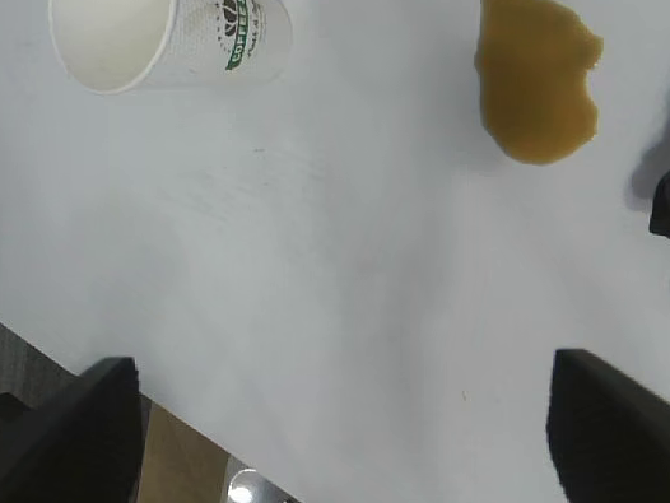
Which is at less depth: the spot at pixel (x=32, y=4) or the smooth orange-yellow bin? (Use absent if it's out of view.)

absent

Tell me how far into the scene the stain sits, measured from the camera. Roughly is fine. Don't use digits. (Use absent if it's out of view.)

thirty-two centimetres

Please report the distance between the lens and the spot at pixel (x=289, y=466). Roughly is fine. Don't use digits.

forty-two centimetres

